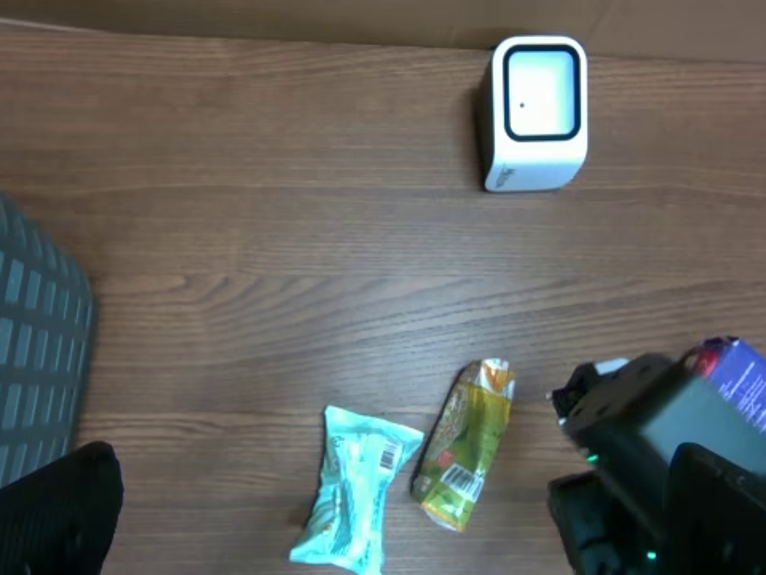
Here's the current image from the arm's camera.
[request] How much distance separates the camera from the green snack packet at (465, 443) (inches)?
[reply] 16.7 inches
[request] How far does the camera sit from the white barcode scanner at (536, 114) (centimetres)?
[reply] 46.7 centimetres
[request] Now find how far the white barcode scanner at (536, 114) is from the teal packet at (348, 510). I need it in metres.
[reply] 0.378 metres
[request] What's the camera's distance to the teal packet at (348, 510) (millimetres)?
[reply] 414 millimetres
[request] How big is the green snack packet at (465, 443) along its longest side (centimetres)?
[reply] 13.6 centimetres
